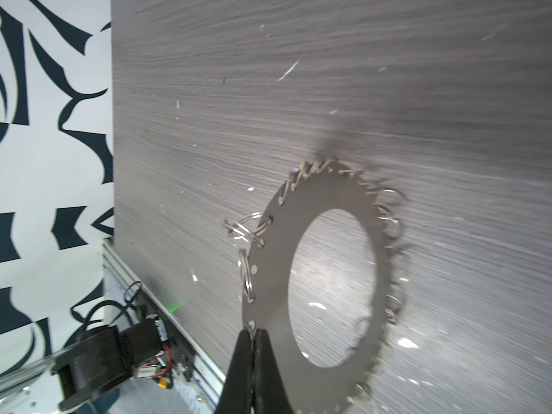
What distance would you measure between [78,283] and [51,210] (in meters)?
0.20

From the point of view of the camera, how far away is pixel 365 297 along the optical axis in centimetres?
20.5

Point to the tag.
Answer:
(302, 166)

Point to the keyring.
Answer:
[267, 287]

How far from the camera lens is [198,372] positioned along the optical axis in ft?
1.21

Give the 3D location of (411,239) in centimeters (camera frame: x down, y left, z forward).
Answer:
(2.3, -9.9, 18.3)

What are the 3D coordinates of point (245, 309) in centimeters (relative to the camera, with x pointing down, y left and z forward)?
(4.2, 1.4, 10.0)

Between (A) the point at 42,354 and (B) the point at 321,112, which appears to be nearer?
(B) the point at 321,112

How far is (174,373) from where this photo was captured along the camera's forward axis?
1.334 ft

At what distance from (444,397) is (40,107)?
2.326ft

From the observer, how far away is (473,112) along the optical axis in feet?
0.52

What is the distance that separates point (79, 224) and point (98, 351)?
1.137 ft

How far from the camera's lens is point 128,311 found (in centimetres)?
49.6

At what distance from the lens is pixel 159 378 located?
38.1 cm

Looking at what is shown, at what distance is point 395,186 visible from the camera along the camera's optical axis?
185mm

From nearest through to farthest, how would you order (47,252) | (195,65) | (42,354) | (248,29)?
(248,29)
(195,65)
(47,252)
(42,354)

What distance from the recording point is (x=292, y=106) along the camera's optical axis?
0.740ft

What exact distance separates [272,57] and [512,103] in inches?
7.21

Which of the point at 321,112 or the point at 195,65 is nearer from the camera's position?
the point at 321,112
